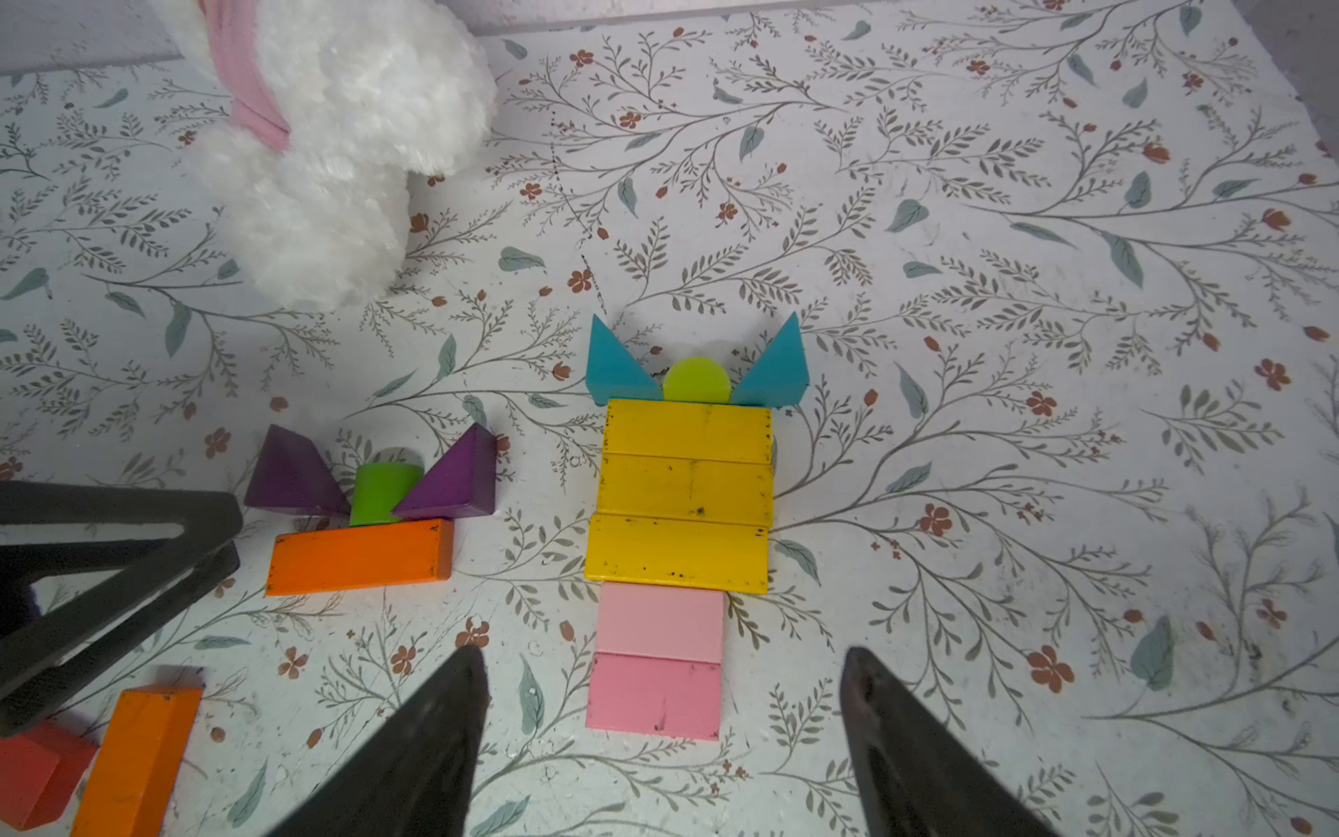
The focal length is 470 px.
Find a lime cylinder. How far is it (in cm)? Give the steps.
Position in the image: (699, 381)
Opposite edges: (665, 378), (731, 381)
Size in pixels = √((731 - 665)² + (381 - 378)²) = 66 px
Real size ≈ 3.5 cm
Depth = focal length × real size / size in pixels = 470 × 3.5 / 66 = 24.9 cm
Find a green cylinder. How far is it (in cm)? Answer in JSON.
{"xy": [385, 493], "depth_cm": 25.1}
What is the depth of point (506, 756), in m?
0.221
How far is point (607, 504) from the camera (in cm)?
24.2
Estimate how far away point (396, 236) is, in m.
0.270
